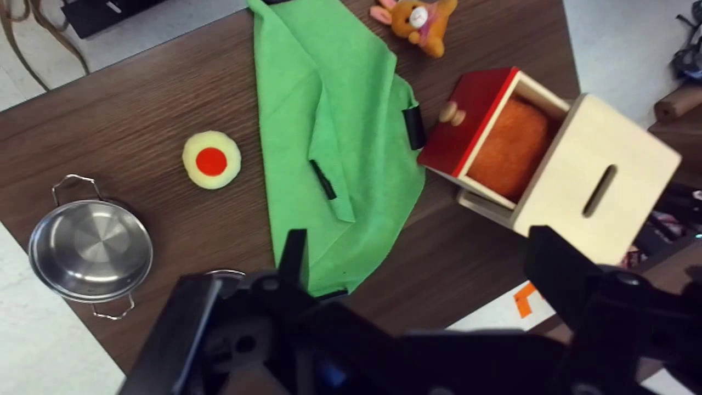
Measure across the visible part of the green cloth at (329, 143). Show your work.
Real size ≈ 15.7 cm
Opposite edges: (261, 150), (408, 136)
Apparent size = sqrt((408 - 261)^2 + (150 - 136)^2) = 148 px
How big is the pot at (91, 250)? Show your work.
Real size ≈ 9.6 cm
Opposite edges: (63, 297), (118, 204)
Apparent size = sqrt((118 - 63)^2 + (297 - 204)^2) = 108 px
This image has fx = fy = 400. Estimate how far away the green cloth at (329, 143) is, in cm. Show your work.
Depth = focal length * real size / apparent size = 400 * 15.7 / 148 = 42.4 cm
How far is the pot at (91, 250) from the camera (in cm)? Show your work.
Depth = focal length * real size / apparent size = 400 * 9.6 / 108 = 35.6 cm
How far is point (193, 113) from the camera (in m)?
0.381
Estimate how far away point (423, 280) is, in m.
0.503
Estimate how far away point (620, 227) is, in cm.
41.6
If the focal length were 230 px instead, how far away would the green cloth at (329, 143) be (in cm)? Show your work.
Depth = focal length * real size / apparent size = 230 * 15.7 / 148 = 24.4 cm
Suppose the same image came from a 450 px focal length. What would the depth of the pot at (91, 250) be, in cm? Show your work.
Depth = focal length * real size / apparent size = 450 * 9.6 / 108 = 40.0 cm
